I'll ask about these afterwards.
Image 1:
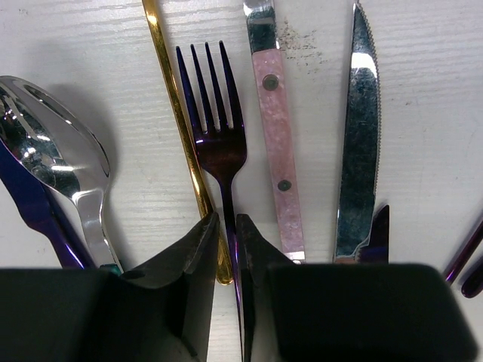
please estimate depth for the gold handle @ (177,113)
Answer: Roughly 5.1 inches.
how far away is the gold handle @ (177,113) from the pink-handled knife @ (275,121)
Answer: Roughly 1.7 inches.
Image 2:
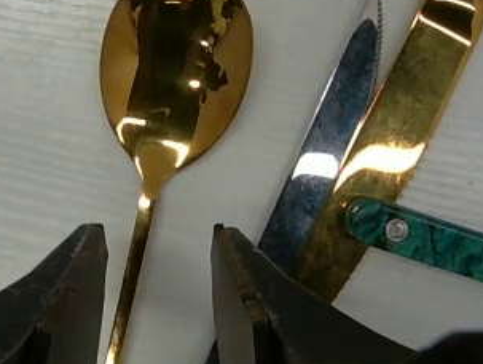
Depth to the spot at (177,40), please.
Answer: Roughly 6.3 inches.
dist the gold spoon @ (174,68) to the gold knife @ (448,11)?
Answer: Roughly 3.0 inches.
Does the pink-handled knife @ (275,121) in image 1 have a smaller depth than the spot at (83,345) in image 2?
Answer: Nope.
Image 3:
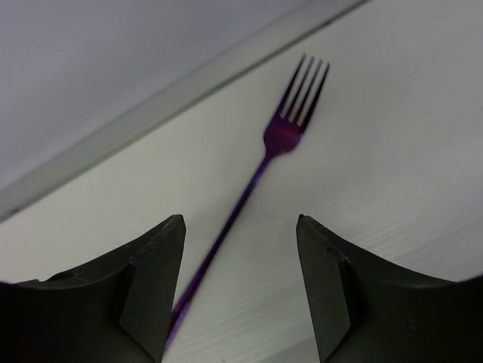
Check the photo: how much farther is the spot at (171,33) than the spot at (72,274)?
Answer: Roughly 4.4 inches.
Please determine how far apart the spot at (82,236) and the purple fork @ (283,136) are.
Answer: Roughly 6.2 inches.
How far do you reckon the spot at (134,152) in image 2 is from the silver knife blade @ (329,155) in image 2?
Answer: Roughly 2.1 inches.
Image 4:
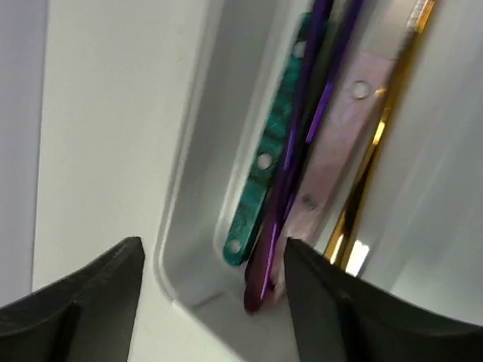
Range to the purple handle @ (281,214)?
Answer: Roughly 6.6 inches.
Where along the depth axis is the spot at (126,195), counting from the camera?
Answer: Roughly 10.0 inches.
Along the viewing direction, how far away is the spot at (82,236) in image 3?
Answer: Roughly 8.2 inches.
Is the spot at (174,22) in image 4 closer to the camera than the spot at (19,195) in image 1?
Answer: Nope.
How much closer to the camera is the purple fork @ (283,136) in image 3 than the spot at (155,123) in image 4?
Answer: 1.5 inches.
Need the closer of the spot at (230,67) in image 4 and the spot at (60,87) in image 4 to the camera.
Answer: The spot at (230,67) in image 4.
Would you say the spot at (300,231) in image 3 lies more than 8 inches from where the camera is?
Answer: Nope.
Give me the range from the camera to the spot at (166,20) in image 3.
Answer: Roughly 7.2 inches.
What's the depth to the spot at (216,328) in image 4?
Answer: Roughly 6.6 inches.
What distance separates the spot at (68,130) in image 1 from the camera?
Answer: Roughly 4.6 inches.
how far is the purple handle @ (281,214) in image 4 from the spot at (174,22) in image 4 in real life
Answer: Roughly 4.5 inches.
